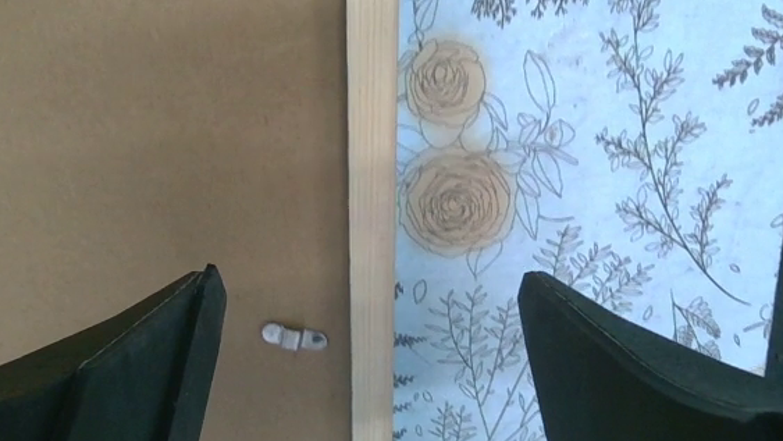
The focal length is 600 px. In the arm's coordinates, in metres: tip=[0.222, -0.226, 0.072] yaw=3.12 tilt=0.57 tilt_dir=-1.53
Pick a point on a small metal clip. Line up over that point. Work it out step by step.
Small metal clip: at (289, 337)
Going straight down, the gripper lands at: (380, 222)
Gap right in the picture: about -0.033 m
Gap up in the picture: about -0.048 m
Picture right, in the arm's axes = (cos(yaw), sin(yaw)) = (cos(3.12), sin(3.12)) = (-1.000, 0.022)
Picture up, in the arm's axes = (-sin(yaw), cos(yaw)) = (-0.022, -1.000)
Move = gap right * picture right + gap up * picture up = -0.033 * (-1.000, 0.022) + (-0.048) * (-0.022, -1.000) = (0.034, 0.047) m
Goal = tip + move = (0.222, -0.226) + (0.034, 0.047) = (0.256, -0.179) m
Length of the move = sqrt(0.034^2 + 0.047^2) = 0.058 m
Lined up to begin with (within 0.02 m)? 0.058 >= 0.02, so no
